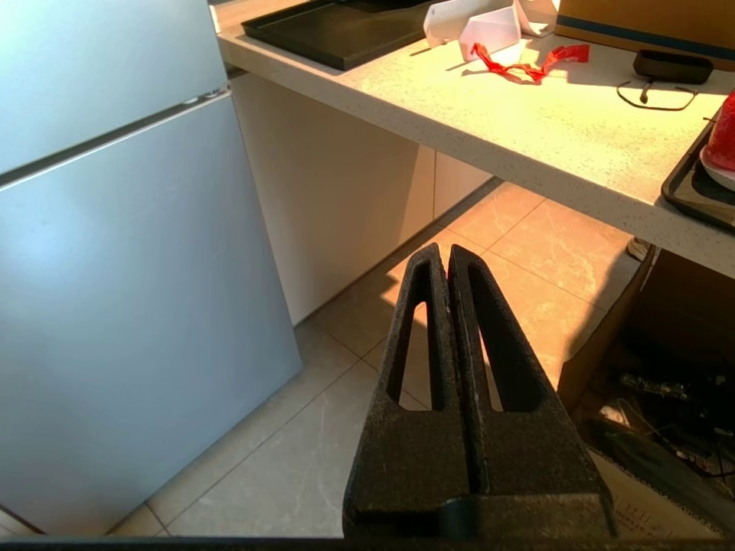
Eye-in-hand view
Q1. Please estimate how far the surface at x=524, y=124 lies from the surface at x=517, y=135. Reply in plain English.
A1. The segment joining the surface at x=524, y=124 and the surface at x=517, y=135 has a length of 2.9 cm.

Q2. How far back from the lens is the surface at x=700, y=447? Reply in plain English.
A2. Along the camera's viewing axis, the surface at x=700, y=447 is 107.8 cm out.

Q3. Would you say the surface at x=266, y=112 is behind the open carton at x=715, y=383, depth-wise, from the camera's view? Reply YES or NO.
A3. NO

Q4. 50 cm — is the surface at x=52, y=213 closer than that to the camera? Reply YES or NO.
A4. NO

Q5. Range to the surface at x=614, y=419? Reply in plain English.
A5. The surface at x=614, y=419 sits 113.7 cm from the camera.

Q6. Along the viewing direction, how far away is the surface at x=213, y=415? Reply in plain English.
A6. Relative to the camera, the surface at x=213, y=415 sits at a depth of 114.5 cm.

Q7. If I'm looking through this camera, how far away is the surface at x=517, y=135? Reply in plain English.
A7. As far as I can tell, the surface at x=517, y=135 is 54.5 cm from the camera.

